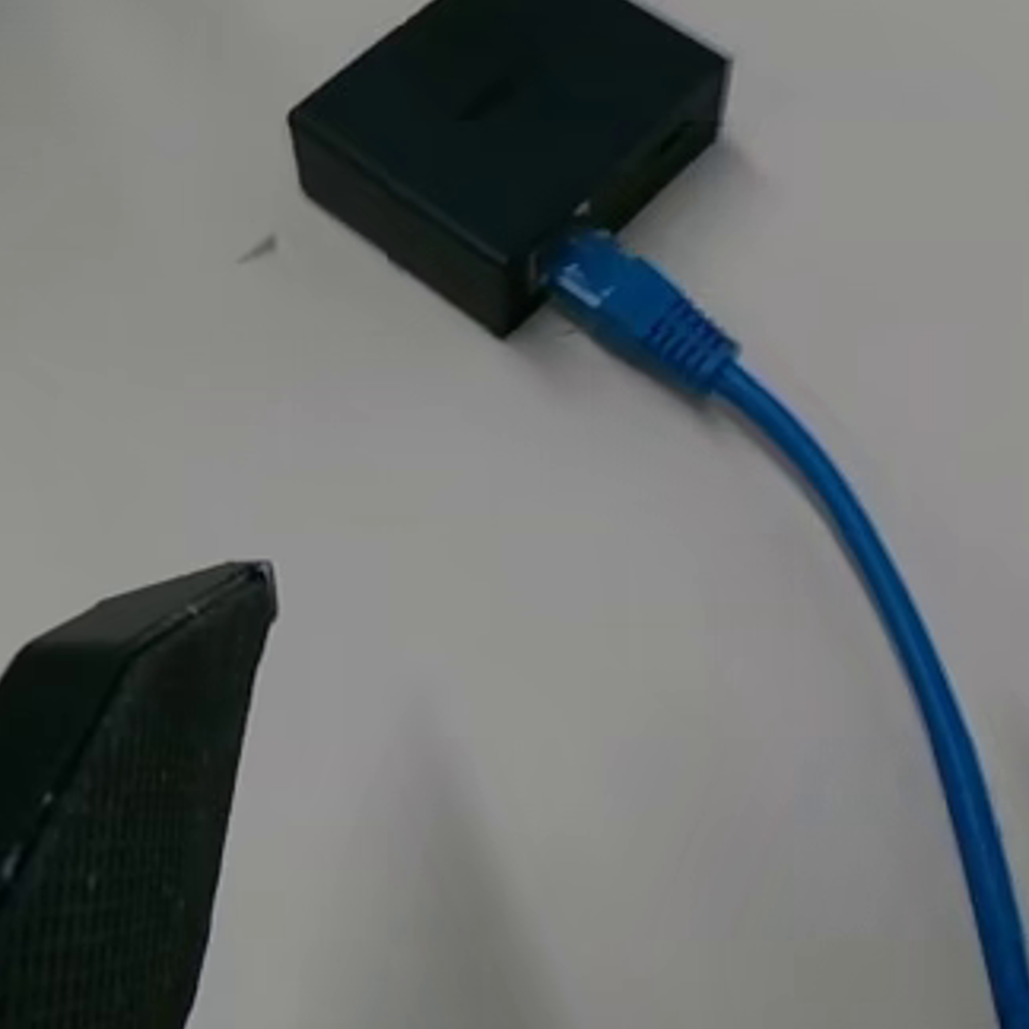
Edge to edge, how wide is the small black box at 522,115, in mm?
54
